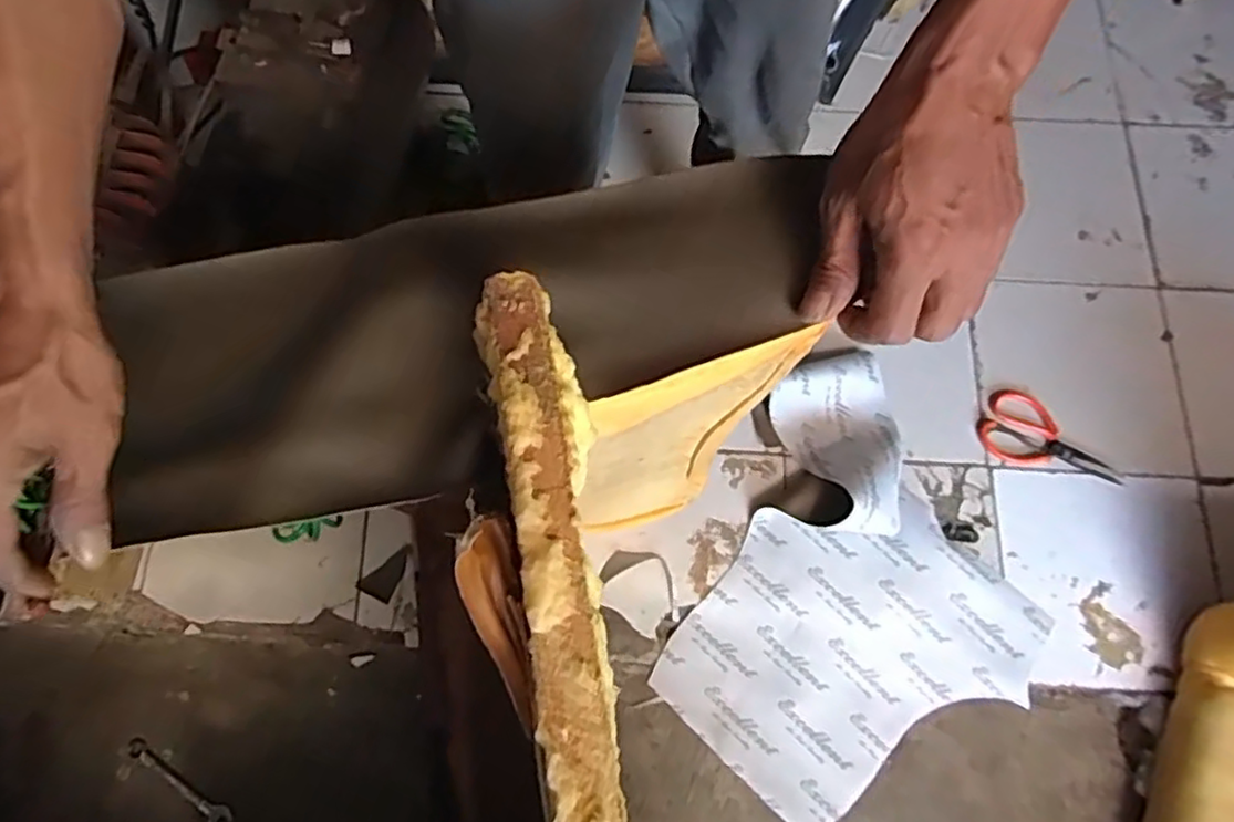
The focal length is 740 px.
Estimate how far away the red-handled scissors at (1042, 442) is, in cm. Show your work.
Edge pixels: (1009, 387), (1115, 484)
Actual span across the view ≈ 20.4 cm
Apparent span = √((1115 - 1009)² + (484 - 387)²) = 144 px
Depth = focal length × actual span / apparent span = 740 × 20.4 / 144 = 104.8 cm
